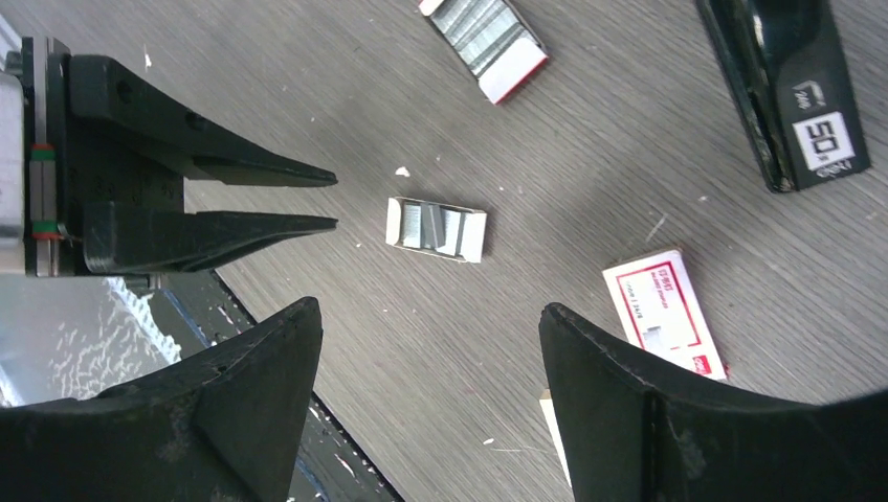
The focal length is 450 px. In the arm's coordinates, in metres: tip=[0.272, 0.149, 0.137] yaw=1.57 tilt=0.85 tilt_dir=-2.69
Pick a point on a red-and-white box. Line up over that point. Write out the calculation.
Red-and-white box: pixel (648, 281)
Spot straight below the gripper: (530, 261)
Gap right in the picture: about 0.063 m
Gap up in the picture: about -0.003 m
Picture right, in the arm's axes = (cos(yaw), sin(yaw)) = (cos(1.57), sin(1.57)) = (0.001, 1.000)
Picture up, in the arm's axes = (-sin(yaw), cos(yaw)) = (-1.000, 0.001)
Move = gap right * picture right + gap up * picture up = 0.063 * (0.001, 1.000) + (-0.003) * (-1.000, 0.001) = (0.003, 0.063) m
Goal = tip + move = (0.272, 0.149) + (0.003, 0.063) = (0.275, 0.212) m
Distance to move = sqrt(0.003^2 + 0.063^2) = 0.063 m
Lined up before the move (within 0.02 m)? 0.063 >= 0.02, so no
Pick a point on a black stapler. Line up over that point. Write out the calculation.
Black stapler: pixel (772, 36)
Spot straight below the gripper: (530, 261)
Gap right in the picture: about 0.098 m
Gap up in the picture: about 0.093 m
Picture right, in the arm's axes = (cos(yaw), sin(yaw)) = (cos(1.57), sin(1.57)) = (0.001, 1.000)
Picture up, in the arm's axes = (-sin(yaw), cos(yaw)) = (-1.000, 0.001)
Move = gap right * picture right + gap up * picture up = 0.098 * (0.001, 1.000) + 0.093 * (-1.000, 0.001) = (-0.093, 0.098) m
Goal = tip + move = (0.272, 0.149) + (-0.093, 0.098) = (0.179, 0.247) m
Distance to move = sqrt((-0.093)^2 + 0.098^2) = 0.135 m
Lined up before the move (within 0.02 m)? 0.135 >= 0.02, so no
